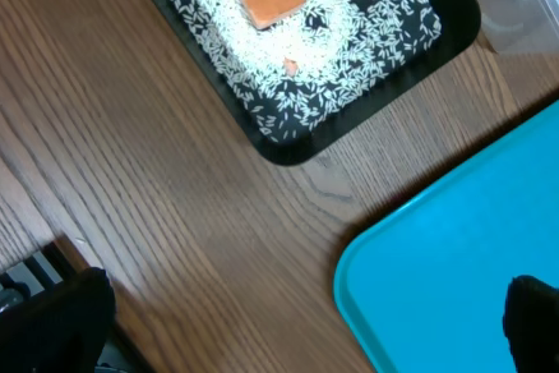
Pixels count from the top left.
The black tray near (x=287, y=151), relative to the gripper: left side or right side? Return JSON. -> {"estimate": "left"}
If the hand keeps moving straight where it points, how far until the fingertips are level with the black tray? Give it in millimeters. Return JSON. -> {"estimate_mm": 211}
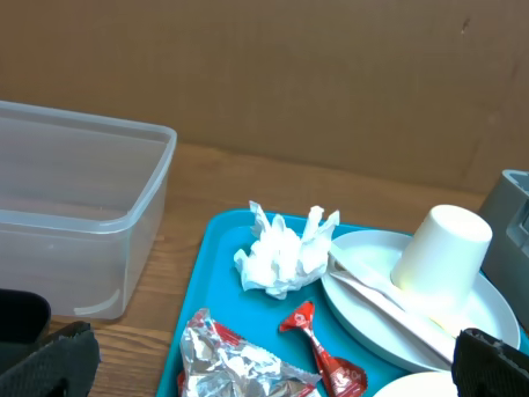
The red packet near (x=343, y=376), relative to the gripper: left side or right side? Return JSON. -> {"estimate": "right"}
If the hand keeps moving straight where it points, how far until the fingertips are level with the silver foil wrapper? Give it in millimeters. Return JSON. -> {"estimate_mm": 92}
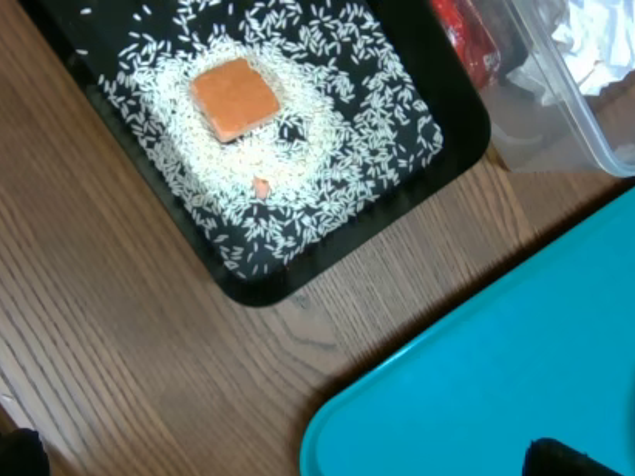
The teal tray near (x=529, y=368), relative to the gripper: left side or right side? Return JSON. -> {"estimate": "right"}
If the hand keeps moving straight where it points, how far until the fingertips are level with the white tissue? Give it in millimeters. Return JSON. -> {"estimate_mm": 259}
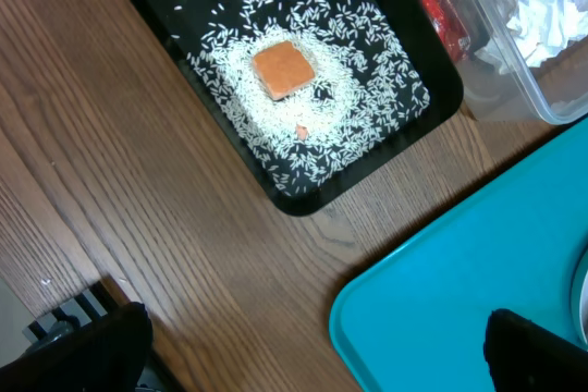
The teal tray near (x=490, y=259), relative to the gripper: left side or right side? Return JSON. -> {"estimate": "right"}
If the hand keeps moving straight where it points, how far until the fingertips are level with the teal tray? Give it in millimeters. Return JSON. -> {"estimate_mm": 224}
